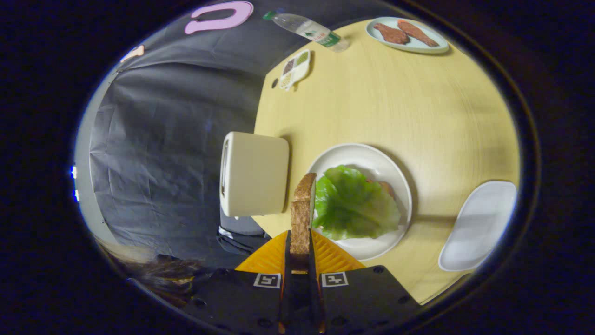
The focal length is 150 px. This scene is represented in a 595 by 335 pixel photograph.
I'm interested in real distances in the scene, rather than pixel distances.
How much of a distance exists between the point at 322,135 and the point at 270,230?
39.9 cm

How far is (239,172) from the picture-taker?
316 millimetres

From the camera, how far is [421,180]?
0.160m

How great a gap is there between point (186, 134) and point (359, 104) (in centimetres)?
84.5

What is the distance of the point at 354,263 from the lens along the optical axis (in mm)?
80

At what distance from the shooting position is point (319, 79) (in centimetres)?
32.3

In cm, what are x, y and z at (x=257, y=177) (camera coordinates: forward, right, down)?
(34.5, -10.4, 0.9)

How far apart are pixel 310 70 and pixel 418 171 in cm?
41.8

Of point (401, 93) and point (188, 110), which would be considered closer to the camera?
point (401, 93)

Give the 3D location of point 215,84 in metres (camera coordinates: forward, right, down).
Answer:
(0.604, -0.478, -0.566)

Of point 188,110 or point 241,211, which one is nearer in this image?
point 241,211

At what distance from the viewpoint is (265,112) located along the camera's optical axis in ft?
1.875

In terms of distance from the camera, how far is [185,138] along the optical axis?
0.640m

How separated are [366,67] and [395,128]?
17.0cm

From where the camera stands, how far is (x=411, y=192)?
17.1cm

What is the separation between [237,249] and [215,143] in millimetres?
759

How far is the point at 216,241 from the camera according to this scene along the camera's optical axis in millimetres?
908

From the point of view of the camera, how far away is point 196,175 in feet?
2.406

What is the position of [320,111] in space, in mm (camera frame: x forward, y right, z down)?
(320, 43, -163)

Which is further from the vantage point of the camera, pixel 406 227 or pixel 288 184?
pixel 288 184

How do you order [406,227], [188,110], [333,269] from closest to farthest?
[333,269] → [406,227] → [188,110]

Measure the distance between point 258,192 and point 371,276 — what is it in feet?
1.075

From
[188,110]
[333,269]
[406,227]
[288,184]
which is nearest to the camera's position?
[333,269]
